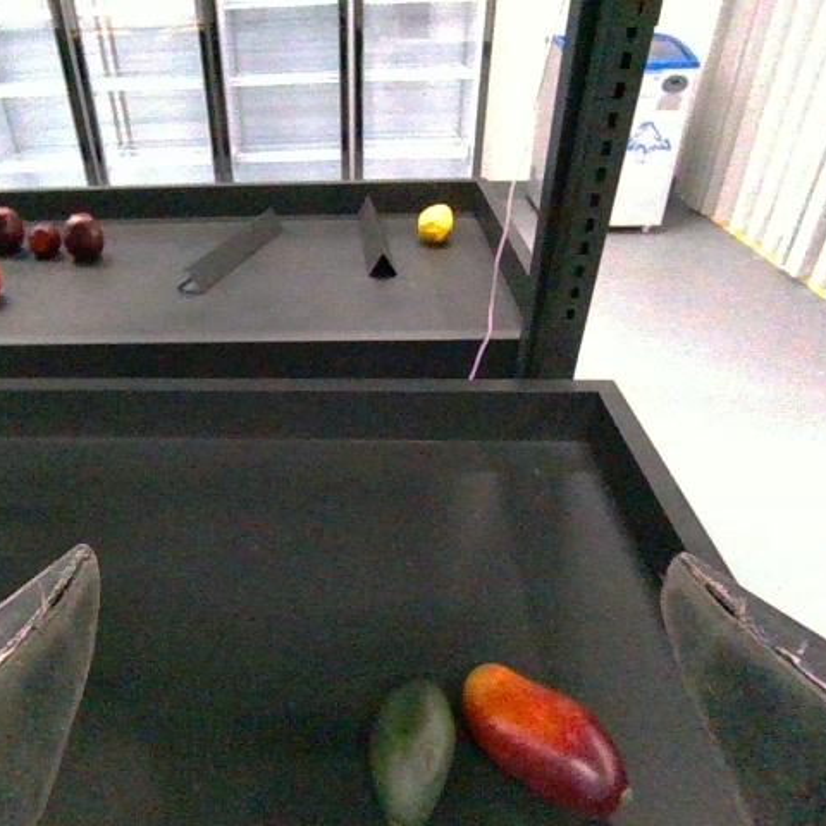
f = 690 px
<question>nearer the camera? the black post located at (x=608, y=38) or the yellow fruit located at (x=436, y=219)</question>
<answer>The black post</answer>
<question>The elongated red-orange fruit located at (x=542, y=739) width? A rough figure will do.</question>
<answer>7 centimetres</answer>
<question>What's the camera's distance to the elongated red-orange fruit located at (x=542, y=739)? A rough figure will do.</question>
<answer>46 centimetres</answer>
